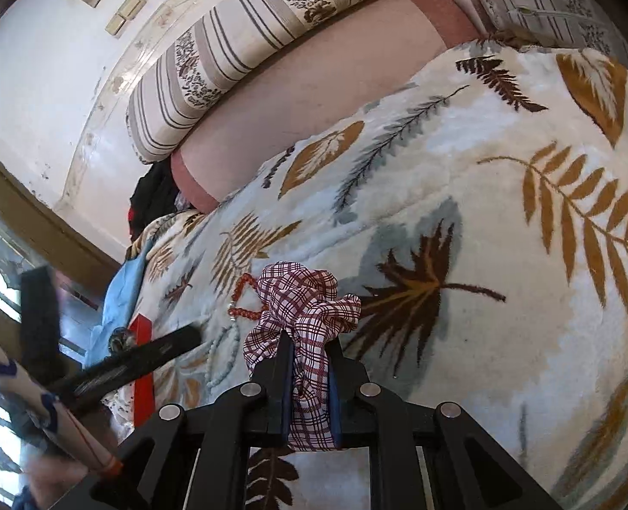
direct distance the surface at 430,290–the surface at 313,86 - 44 centimeters
the surface at 497,384 / the surface at 276,409 distance - 10 centimeters
which farther the surface at 430,290 vs the surface at 313,86 - The surface at 313,86
depth order the surface at 276,409 vs the surface at 497,384 - farther - The surface at 497,384
the surface at 309,386 distance from viewpoint - 9 centimeters
depth of the surface at 294,191 - 33 centimeters
estimated depth of the surface at 216,164 - 55 centimeters
